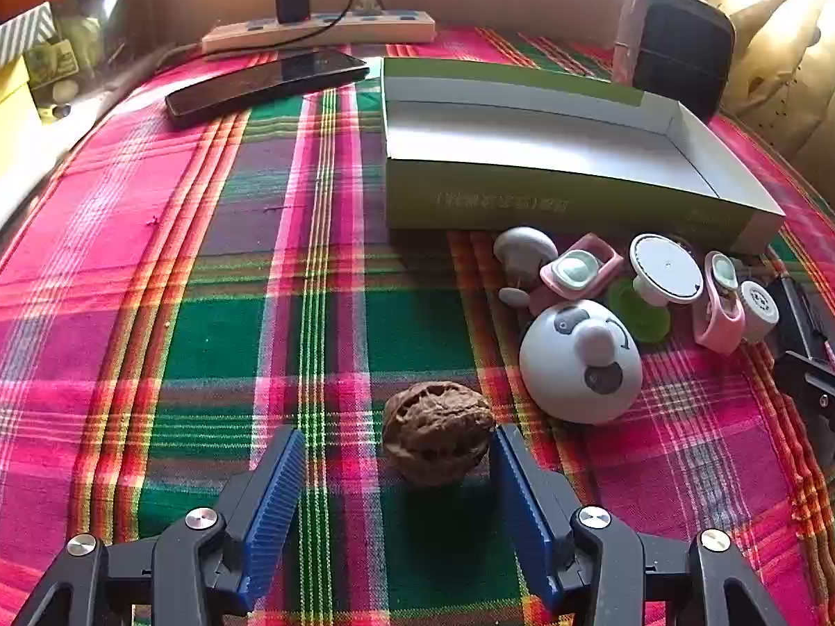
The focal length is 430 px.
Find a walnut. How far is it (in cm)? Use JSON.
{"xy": [437, 425], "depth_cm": 10.8}
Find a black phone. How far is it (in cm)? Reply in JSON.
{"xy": [310, 71], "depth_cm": 29.0}
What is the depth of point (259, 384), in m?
0.139
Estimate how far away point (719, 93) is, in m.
0.270
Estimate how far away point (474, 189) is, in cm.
16.7
